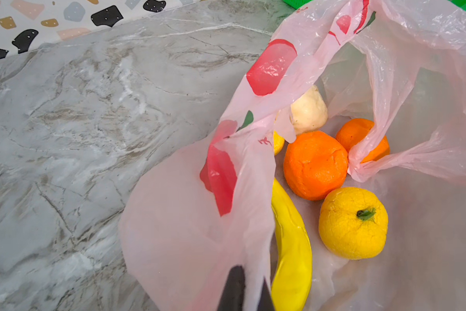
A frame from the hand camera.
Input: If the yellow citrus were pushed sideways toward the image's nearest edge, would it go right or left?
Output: right
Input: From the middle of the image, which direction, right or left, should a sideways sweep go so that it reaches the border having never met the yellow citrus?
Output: left
